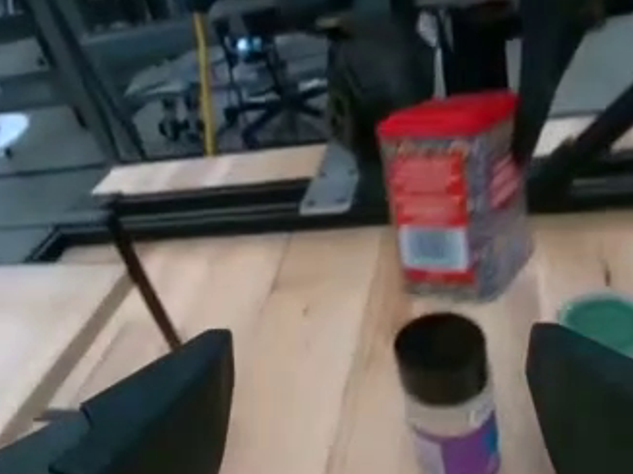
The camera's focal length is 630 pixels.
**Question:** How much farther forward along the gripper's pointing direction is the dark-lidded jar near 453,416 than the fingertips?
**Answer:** 15.8 cm

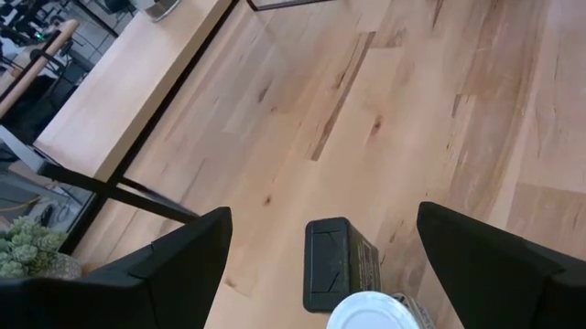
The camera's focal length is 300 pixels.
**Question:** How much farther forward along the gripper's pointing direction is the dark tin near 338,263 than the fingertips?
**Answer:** 5.3 cm

